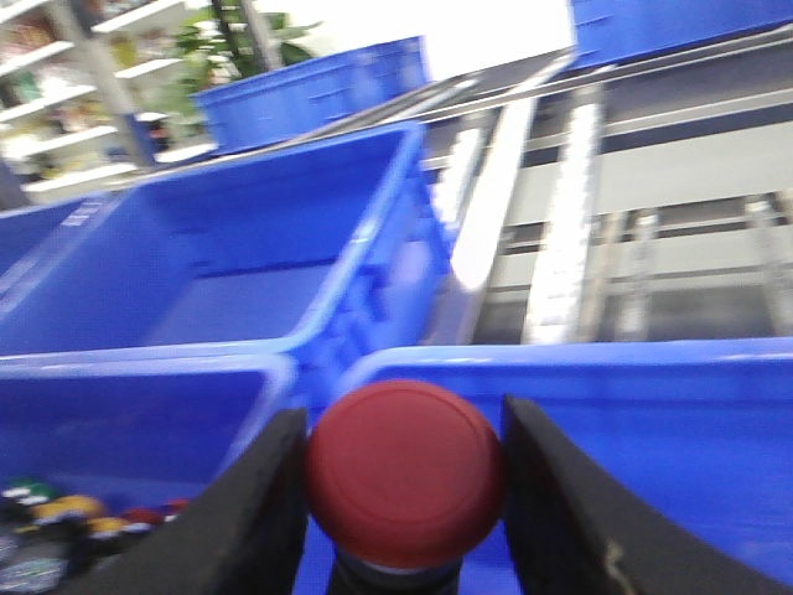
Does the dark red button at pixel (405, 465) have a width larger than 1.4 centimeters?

yep

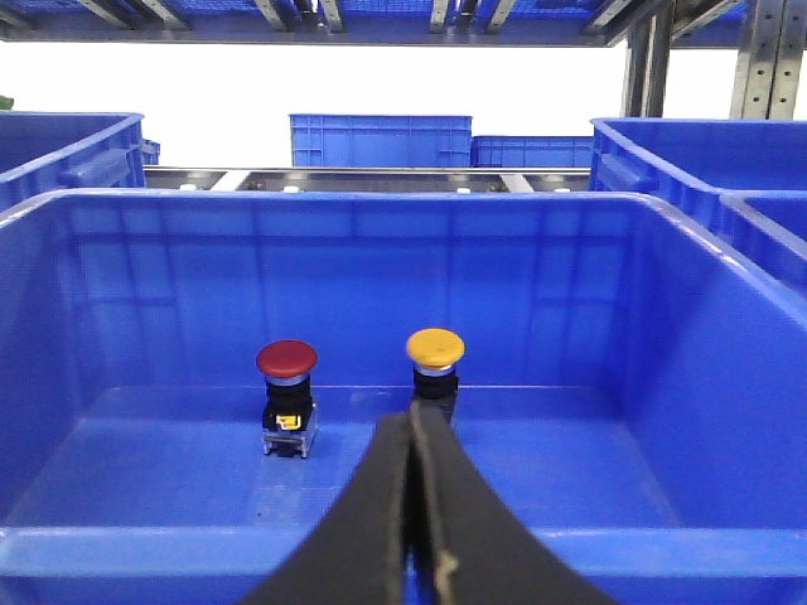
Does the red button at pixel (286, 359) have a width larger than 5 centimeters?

nope

